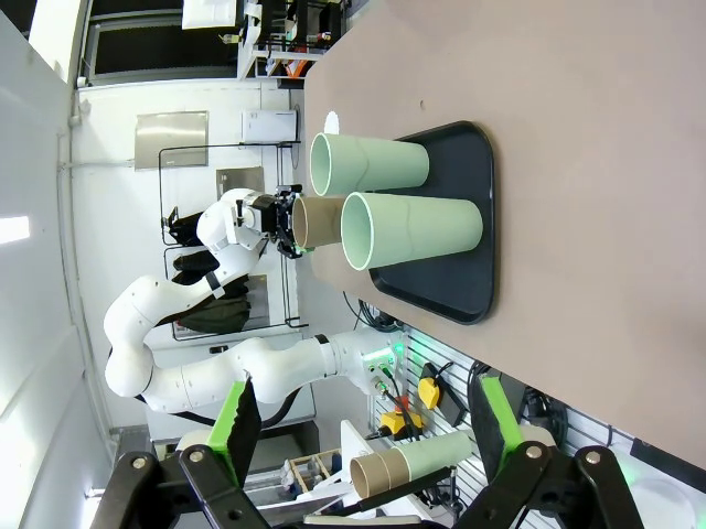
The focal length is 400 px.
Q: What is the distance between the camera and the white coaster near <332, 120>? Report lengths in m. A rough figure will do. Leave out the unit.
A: 0.89
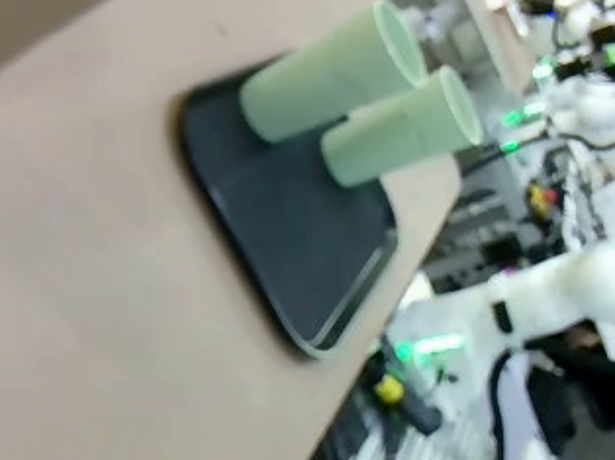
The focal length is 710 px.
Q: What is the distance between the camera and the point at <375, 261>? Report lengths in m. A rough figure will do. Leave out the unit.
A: 0.80
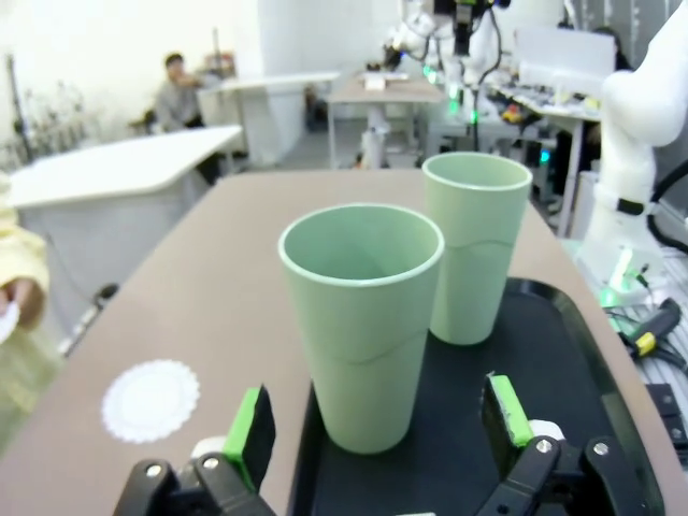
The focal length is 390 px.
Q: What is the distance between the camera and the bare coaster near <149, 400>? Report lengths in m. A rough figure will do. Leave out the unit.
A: 0.31
